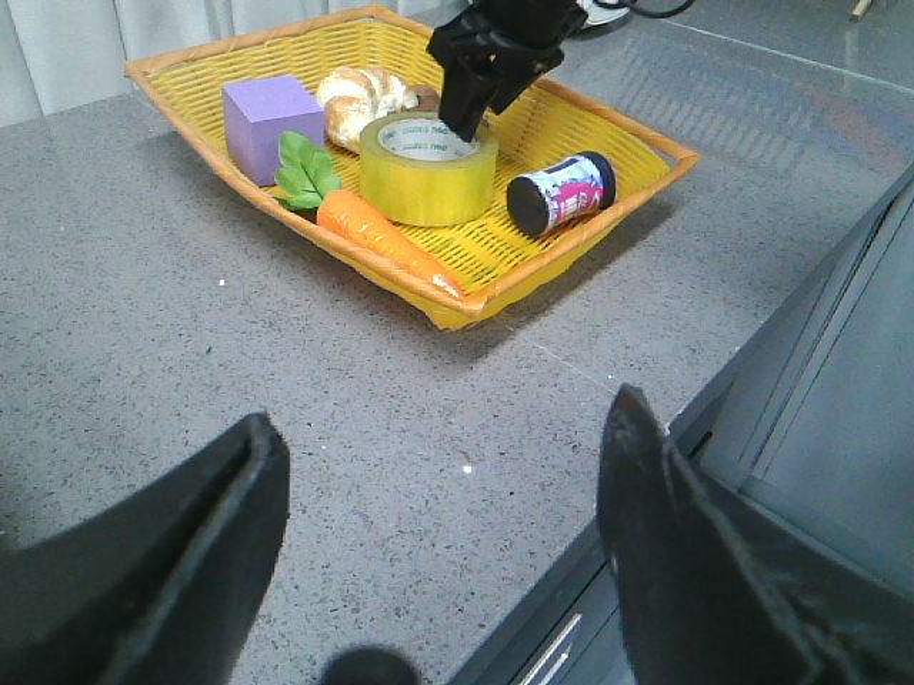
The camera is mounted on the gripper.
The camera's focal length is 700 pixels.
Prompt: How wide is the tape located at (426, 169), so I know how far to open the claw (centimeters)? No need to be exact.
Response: 11cm

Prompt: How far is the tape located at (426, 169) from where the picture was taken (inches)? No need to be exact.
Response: 20in

